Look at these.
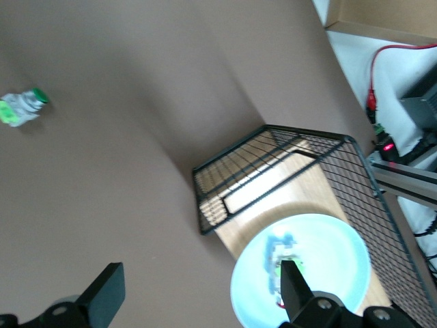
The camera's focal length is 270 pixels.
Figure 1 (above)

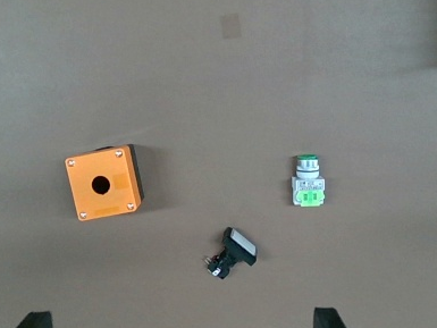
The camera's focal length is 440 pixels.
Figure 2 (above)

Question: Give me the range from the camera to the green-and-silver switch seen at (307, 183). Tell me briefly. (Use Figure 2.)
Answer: About 55.4 cm from the camera.

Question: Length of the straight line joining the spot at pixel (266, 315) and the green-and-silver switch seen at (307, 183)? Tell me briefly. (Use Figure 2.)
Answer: approx 19.8 cm

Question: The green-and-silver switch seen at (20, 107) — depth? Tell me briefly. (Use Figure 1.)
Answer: 38.6 cm, roughly.

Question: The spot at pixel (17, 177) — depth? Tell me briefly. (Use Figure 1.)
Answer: About 43.1 cm from the camera.

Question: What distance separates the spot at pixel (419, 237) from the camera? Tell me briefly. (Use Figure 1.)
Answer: About 55.4 cm from the camera.

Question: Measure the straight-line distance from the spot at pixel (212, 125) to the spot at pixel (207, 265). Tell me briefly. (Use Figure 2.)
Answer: 18.9 cm

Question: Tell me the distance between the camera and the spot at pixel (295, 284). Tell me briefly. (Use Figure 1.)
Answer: About 12.1 cm.

